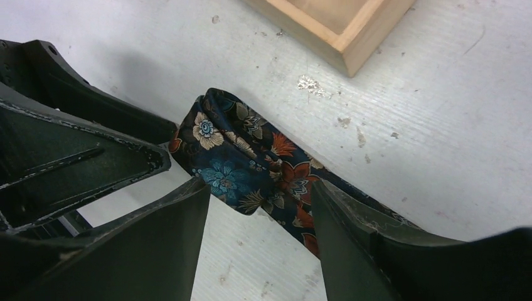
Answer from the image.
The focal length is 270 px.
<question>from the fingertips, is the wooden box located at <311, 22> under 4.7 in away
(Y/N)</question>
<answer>Y</answer>
